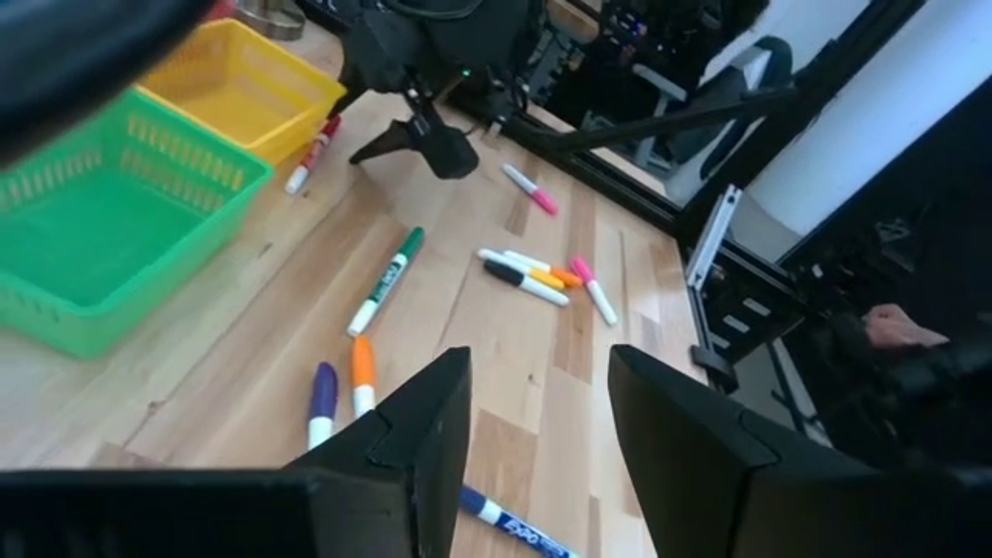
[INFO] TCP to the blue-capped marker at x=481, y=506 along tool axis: 0.130 m
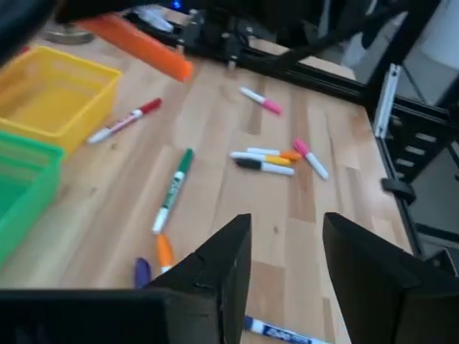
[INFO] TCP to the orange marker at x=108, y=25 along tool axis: 0.088 m
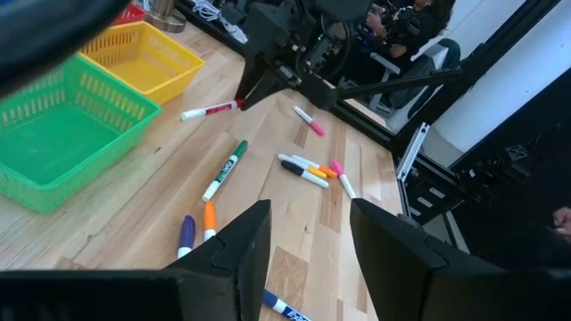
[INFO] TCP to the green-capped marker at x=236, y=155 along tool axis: 0.290 m
